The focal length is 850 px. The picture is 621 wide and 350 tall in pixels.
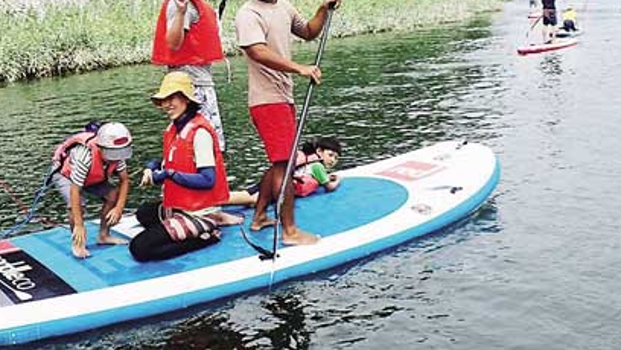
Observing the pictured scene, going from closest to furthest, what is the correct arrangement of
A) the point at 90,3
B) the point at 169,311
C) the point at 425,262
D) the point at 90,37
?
1. the point at 169,311
2. the point at 425,262
3. the point at 90,37
4. the point at 90,3

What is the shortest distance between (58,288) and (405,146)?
297 inches

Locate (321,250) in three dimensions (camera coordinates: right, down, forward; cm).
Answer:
(7, 63, 746)

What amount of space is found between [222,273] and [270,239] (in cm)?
88

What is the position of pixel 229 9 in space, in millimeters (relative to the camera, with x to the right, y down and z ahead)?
(-3449, -7067, 35900)

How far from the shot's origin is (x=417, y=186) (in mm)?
9341

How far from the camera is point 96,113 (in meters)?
17.2

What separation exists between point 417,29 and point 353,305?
116 feet

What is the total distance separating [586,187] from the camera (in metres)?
10.4

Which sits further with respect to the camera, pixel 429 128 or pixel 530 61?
pixel 530 61

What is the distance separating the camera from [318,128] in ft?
48.6

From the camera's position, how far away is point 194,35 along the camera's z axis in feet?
24.7

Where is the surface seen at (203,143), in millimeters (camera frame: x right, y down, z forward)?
(-899, -259, 7087)

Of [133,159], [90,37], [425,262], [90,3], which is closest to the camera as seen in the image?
[425,262]

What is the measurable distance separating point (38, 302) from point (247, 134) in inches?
338

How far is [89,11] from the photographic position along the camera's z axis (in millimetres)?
32654

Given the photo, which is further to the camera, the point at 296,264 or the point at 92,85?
the point at 92,85

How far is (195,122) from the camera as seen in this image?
705 cm

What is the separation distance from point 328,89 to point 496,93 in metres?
3.79

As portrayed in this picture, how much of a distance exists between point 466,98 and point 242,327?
40.4ft

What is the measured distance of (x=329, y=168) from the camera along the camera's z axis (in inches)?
379

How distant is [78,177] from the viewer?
7044 mm
